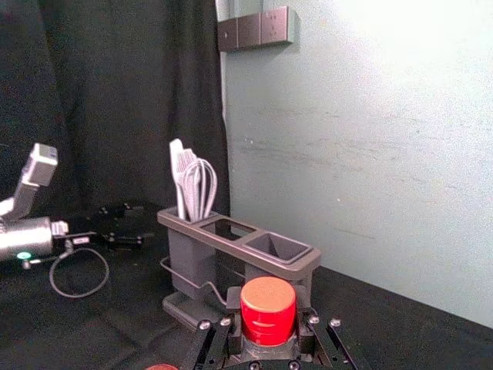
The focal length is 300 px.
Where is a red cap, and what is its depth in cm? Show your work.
Position in the image: (267, 297)
Edge pixels: (268, 277), (268, 344)
Apparent size = 344 − 277 = 67 px
Actual size ≈ 3.0 cm
Distance from the camera = focal length × actual size ÷ apparent size = 300 × 3.0 ÷ 67 = 13.4 cm
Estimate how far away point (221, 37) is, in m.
0.956
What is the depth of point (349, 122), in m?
0.802
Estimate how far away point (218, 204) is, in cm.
112.1
